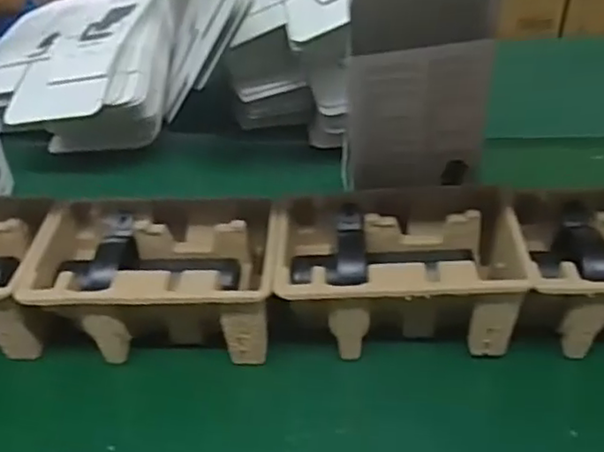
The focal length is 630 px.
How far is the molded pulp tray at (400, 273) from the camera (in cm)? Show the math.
Opposite edges: (273, 279), (528, 273)
Physical size ≈ 25.4 cm
Size in pixels = √((528 − 273)² + (279 − 273)²) = 255 px
Depth = focal length × physical size ÷ size in pixels = 630 × 25.4 ÷ 255 = 62.8 cm
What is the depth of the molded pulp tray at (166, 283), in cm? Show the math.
Opposite edges: (16, 285), (272, 285)
Physical size ≈ 25.7 cm
Size in pixels = 272 − 16 = 256 px
Depth = focal length × physical size ÷ size in pixels = 630 × 25.7 ÷ 256 = 63.2 cm
